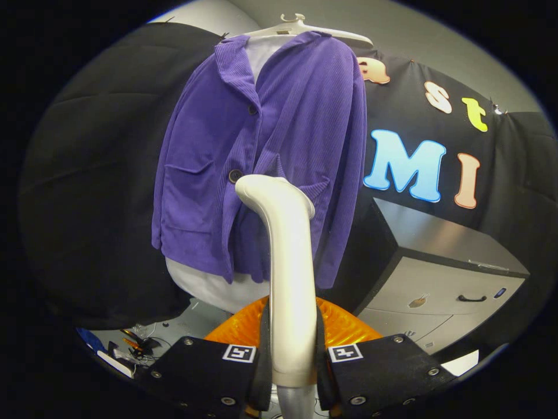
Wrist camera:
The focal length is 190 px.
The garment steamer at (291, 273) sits 11.6 cm from the camera.
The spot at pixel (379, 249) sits 29.7 cm from the camera.
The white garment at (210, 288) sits 31.6 cm from the camera.
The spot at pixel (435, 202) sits 62.4 cm from the camera.
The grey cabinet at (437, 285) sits 20.7 cm from the camera.
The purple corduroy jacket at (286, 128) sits 24.8 cm from the camera.
